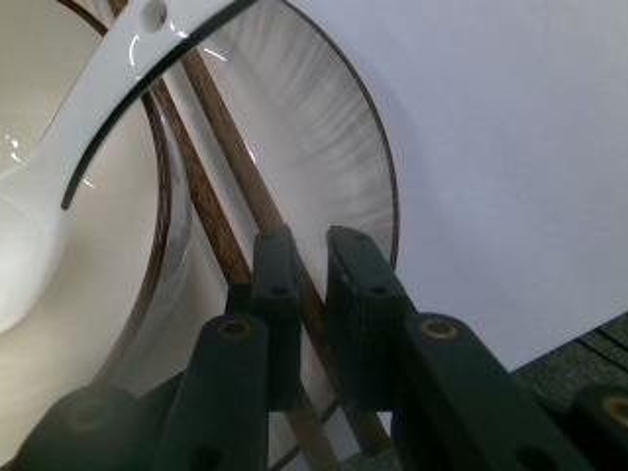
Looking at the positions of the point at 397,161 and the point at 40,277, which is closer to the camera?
the point at 40,277

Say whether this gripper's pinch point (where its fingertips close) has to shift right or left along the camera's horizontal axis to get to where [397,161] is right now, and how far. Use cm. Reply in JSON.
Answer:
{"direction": "right", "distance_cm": 3.1}

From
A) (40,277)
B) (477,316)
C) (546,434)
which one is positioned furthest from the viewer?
(477,316)

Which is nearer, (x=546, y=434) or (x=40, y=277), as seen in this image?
(x=546, y=434)

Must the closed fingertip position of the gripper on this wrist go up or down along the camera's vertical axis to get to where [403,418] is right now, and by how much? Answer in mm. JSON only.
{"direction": "down", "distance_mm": 23}

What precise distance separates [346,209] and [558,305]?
75mm

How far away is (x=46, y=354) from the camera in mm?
125

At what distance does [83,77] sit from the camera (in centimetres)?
8.0

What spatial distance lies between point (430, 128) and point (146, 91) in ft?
0.35

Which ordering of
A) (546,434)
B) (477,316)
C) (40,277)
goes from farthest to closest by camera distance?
(477,316) → (40,277) → (546,434)

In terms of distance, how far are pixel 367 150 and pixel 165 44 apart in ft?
0.28

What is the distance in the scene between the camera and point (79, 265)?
0.13 metres

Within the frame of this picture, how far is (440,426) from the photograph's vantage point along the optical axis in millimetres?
56

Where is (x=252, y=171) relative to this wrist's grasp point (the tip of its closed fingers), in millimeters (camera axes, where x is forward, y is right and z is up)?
(8, -15, 25)

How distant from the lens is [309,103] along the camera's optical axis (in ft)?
0.48

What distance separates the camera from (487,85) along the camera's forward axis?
0.16 metres

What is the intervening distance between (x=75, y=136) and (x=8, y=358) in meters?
0.08

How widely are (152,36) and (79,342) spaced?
9.9 centimetres

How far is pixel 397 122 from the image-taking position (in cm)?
15.6

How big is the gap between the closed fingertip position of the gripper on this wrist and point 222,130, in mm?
46

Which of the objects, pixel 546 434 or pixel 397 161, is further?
pixel 397 161

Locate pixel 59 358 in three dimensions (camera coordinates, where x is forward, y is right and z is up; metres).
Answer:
(0.125, -0.079, -0.038)

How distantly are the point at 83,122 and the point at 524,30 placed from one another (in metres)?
0.16

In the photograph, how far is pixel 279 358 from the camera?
78 mm

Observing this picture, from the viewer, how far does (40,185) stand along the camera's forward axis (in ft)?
0.34

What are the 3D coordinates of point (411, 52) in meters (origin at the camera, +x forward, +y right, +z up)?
(0.162, 0.035, 0.068)

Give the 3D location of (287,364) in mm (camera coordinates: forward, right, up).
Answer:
(79, -5, -24)
